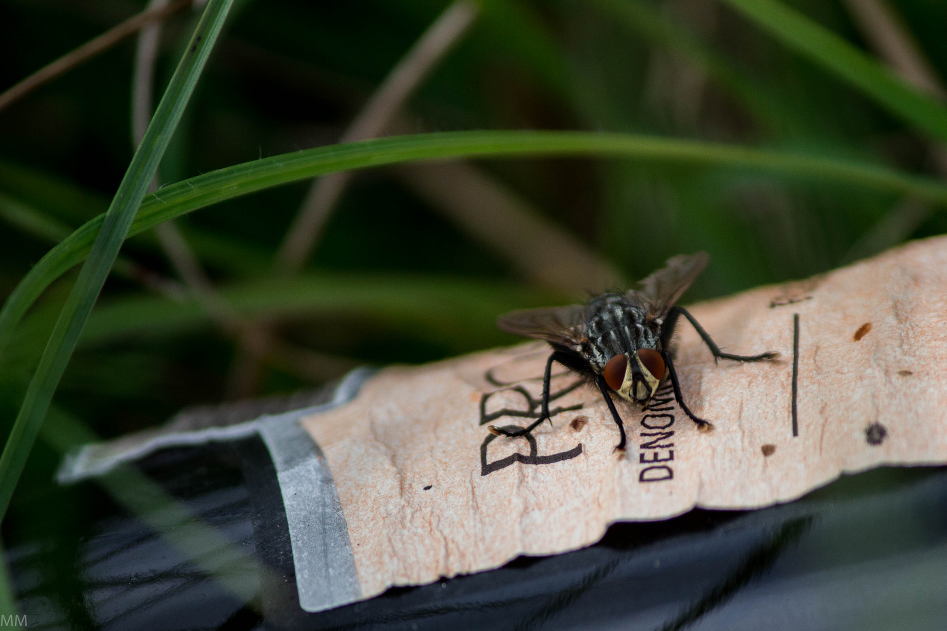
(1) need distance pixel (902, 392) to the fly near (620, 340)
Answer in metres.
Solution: 0.014 m
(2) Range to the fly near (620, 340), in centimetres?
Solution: 5.1 cm
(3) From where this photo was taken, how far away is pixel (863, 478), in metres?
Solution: 0.040 m
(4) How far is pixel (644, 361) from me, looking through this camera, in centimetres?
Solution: 4.9 cm
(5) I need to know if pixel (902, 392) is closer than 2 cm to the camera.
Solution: Nope
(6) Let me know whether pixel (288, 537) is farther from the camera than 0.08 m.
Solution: Nope
